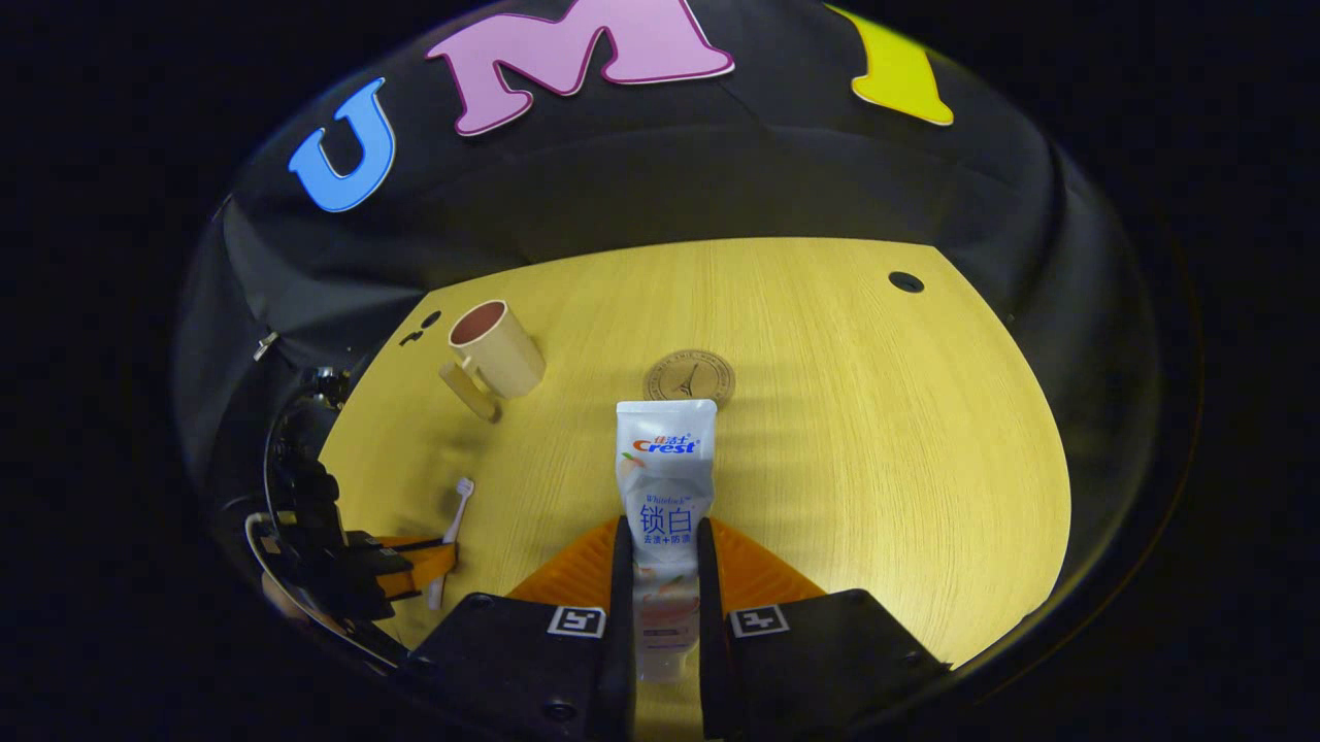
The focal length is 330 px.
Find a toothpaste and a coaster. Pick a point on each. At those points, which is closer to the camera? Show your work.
Toothpaste: pixel (666, 474), depth: about 13.8 cm
Coaster: pixel (689, 377), depth: about 35.5 cm
Depths: 13.8 < 35.5
Answer: toothpaste
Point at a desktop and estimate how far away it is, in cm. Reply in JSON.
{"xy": [877, 433], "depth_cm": 26.1}
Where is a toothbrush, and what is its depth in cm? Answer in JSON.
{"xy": [465, 488], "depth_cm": 29.0}
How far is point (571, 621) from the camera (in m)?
0.060
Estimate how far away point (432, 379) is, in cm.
43.1
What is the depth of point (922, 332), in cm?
32.4
